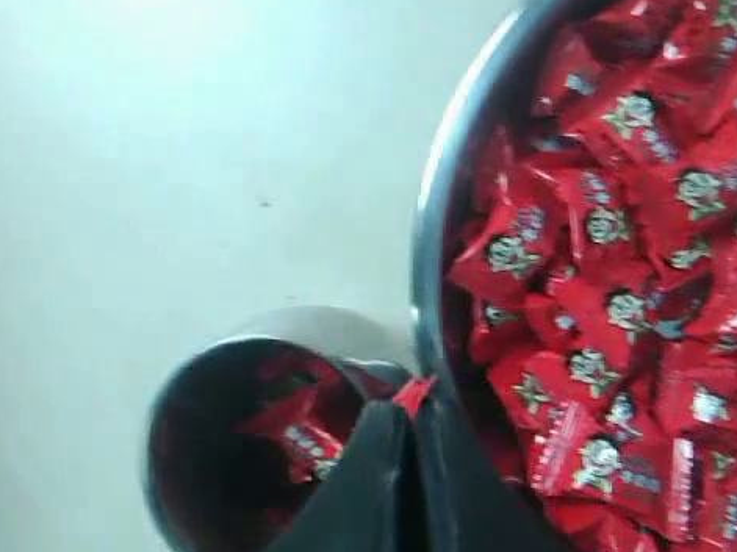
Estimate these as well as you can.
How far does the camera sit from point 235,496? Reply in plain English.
Close to 23.3 cm.

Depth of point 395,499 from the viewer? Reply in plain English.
The camera is 8.8 cm from point 395,499.

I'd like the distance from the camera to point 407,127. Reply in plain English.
I'd estimate 26.8 cm.

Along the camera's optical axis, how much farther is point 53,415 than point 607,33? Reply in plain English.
Estimated 7.1 cm.

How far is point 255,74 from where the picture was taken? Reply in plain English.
About 27.9 cm from the camera.

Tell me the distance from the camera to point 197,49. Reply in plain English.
The depth is 28.4 cm.

